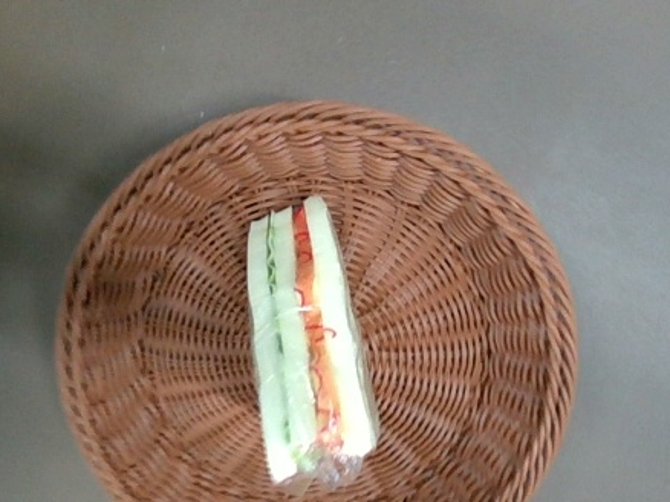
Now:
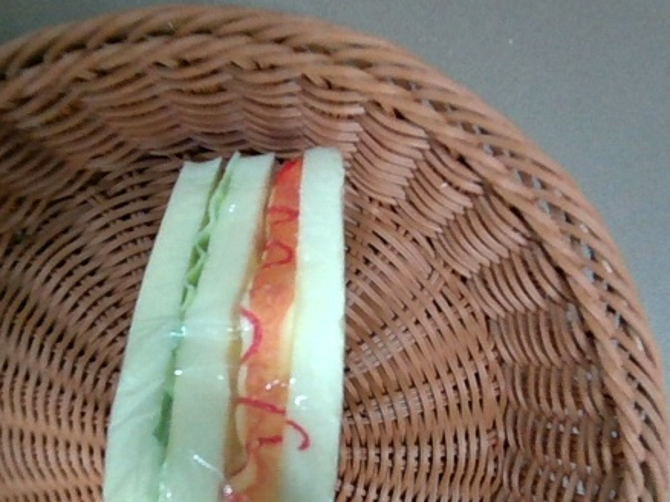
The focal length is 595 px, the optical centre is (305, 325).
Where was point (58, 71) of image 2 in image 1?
[162, 177]
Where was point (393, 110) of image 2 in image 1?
[336, 132]
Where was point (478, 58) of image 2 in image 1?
[378, 77]
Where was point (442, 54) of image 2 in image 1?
[357, 83]
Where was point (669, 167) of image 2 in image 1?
[516, 95]
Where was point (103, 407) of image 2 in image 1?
[235, 359]
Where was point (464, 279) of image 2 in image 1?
[417, 206]
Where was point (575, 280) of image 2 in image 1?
[465, 184]
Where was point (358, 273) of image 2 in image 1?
[354, 225]
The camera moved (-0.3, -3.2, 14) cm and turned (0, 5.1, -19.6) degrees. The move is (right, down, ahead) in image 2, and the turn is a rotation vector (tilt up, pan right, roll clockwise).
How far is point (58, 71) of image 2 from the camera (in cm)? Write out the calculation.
In image 1: (162, 177)
Lens distortion: small
With the camera's turn undone = (162, 177) rotated by (0, -5.1, 19.6) degrees = (166, 124)
Parallax in x = 166 - 58 = 108 px
Pixels from centre = 166 - 305 = -139 px
Depth = (focal length * move right - pixels from centre * move ahead) / parallax = (595 * (-0.3) - (-139) * 14) / 108 = (-178.5 - (-1946)) / 108 = 1767.5 / 108 = 16.4 cm
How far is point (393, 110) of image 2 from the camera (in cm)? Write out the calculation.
In image 1: (336, 132)
Lens distortion: small
With the camera's turn undone = (336, 132) rotated by (0, -5.1, 19.6) degrees = (347, 146)
Parallax in x = 347 - 393 = -46 px
Pixels from centre = 347 - 305 = 42 px
Depth = (focal length * move right - pixels from centre * move ahead) / parallax = (595 * (-0.3) - 42 * 14) / (-46) = (-178.5 - 588) / (-46) = -766.5 / (-46) = 16.7 cm
